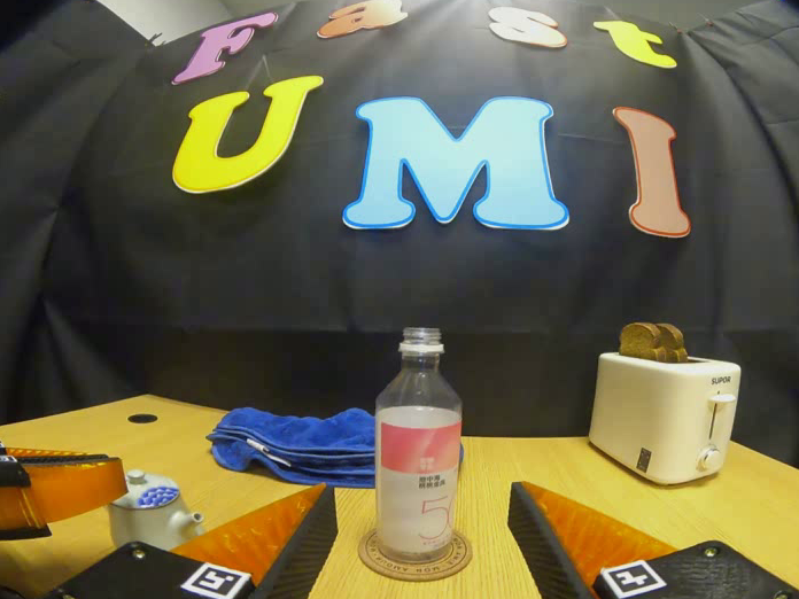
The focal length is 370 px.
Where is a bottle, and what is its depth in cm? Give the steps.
Location: (417, 406)
Edges: (375, 444), (459, 444)
Apparent size = 459 − 375 = 84 px
Actual size ≈ 5.5 cm
Depth = focal length × actual size / apparent size = 370 × 5.5 / 84 = 24.2 cm
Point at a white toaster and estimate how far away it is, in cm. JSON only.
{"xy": [662, 401], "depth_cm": 35.0}
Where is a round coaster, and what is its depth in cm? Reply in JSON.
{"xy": [448, 564], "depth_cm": 24.1}
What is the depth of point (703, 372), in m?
0.32
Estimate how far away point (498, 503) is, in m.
0.35
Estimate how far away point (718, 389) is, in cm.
31.3
